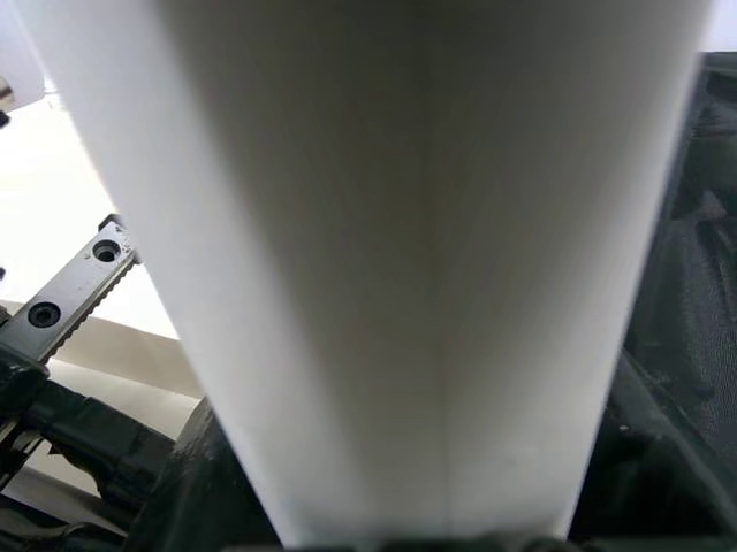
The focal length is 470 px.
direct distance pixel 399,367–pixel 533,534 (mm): 34
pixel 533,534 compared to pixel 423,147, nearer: pixel 423,147
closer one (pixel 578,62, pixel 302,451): pixel 578,62
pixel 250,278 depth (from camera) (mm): 53
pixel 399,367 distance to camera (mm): 55
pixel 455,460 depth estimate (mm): 61
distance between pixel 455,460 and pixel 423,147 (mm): 41
